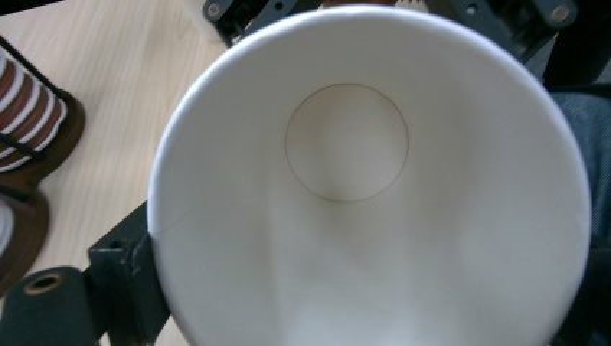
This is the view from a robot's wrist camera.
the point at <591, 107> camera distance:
11 inches
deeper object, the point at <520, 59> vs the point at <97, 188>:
the point at <97, 188>
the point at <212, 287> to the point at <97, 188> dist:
9 inches
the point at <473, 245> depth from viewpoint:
3 inches
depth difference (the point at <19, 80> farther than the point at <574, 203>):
7 inches
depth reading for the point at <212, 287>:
3 inches
